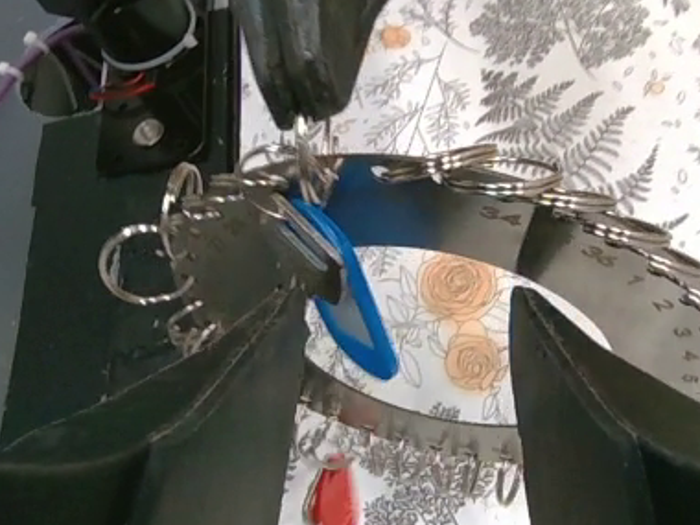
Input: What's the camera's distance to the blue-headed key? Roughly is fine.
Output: Approximately 16 cm.
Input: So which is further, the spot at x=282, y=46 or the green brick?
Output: I can't find the green brick in this picture.
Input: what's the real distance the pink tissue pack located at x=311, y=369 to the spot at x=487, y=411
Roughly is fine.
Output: I can't spot any pink tissue pack.
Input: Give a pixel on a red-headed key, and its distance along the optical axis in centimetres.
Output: x=332, y=500, 33 cm
